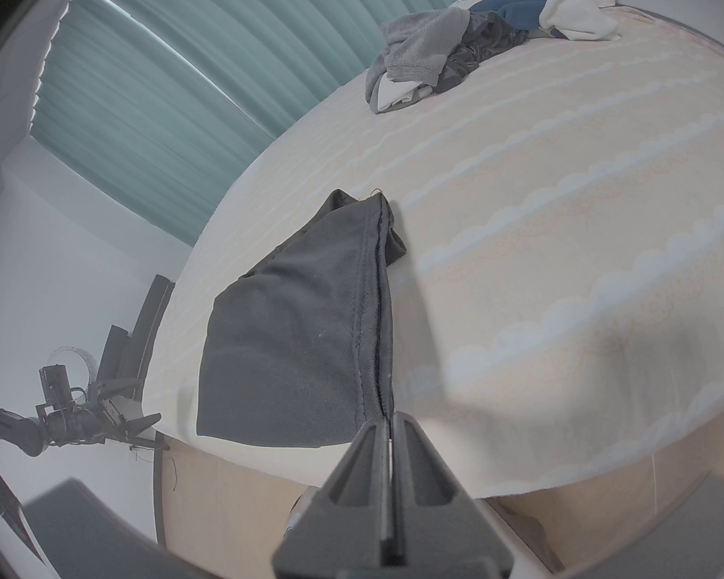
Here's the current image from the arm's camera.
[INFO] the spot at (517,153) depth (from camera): 15 cm
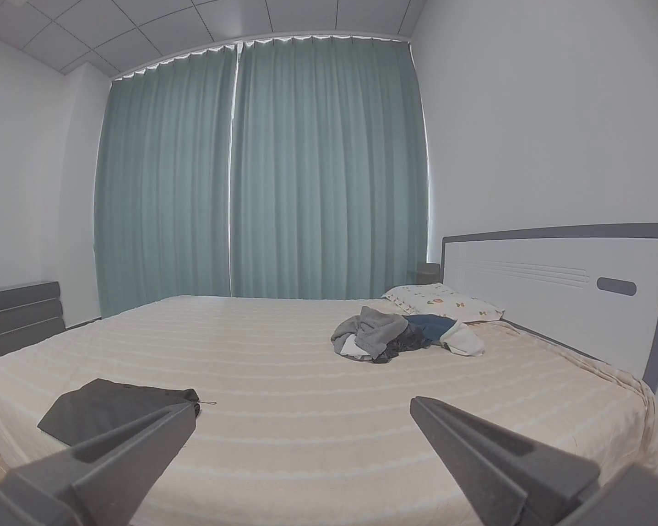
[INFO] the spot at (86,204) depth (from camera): 168 cm
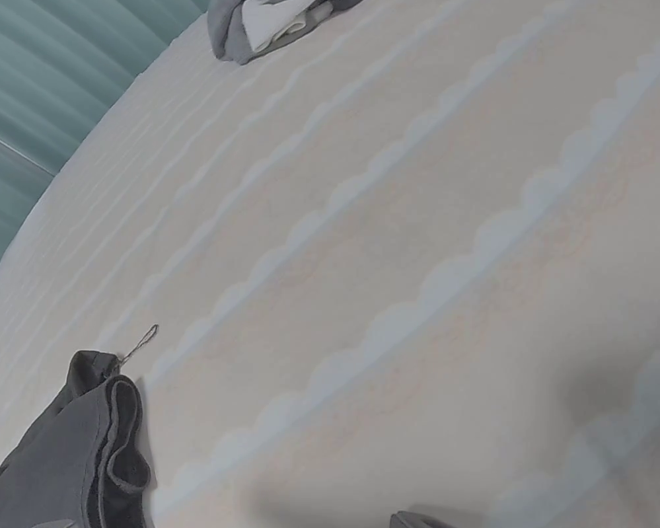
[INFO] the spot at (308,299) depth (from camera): 16 cm
